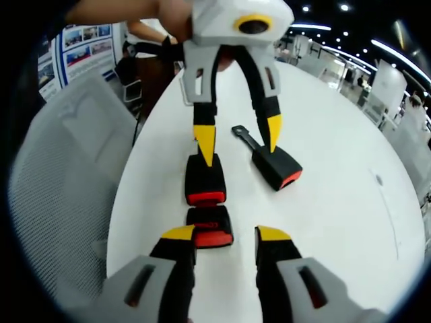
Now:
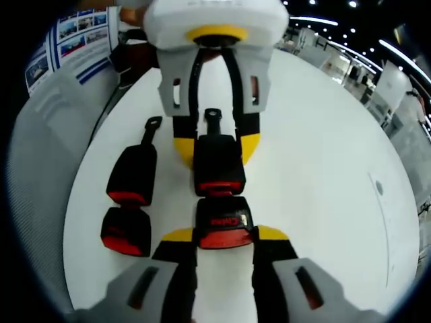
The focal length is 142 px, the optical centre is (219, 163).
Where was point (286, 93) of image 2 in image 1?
[297, 107]
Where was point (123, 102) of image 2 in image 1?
[154, 114]
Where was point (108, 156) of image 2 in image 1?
[157, 165]
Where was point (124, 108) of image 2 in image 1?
[158, 120]
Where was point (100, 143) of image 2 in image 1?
[141, 152]
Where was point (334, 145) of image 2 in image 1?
[340, 149]
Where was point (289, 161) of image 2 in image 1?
[312, 164]
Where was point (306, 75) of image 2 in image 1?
[309, 87]
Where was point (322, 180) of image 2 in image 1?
[335, 176]
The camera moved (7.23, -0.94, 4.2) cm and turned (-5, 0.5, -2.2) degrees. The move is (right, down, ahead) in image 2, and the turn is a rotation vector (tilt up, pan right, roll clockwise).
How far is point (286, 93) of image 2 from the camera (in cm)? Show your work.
Same point in image 1: (297, 107)
Lens distortion: too large to triangulate
Depth ≈ 32.8 cm
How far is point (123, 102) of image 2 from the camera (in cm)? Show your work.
Same point in image 1: (154, 114)
Lens distortion: too large to triangulate
Depth ≈ 27.1 cm
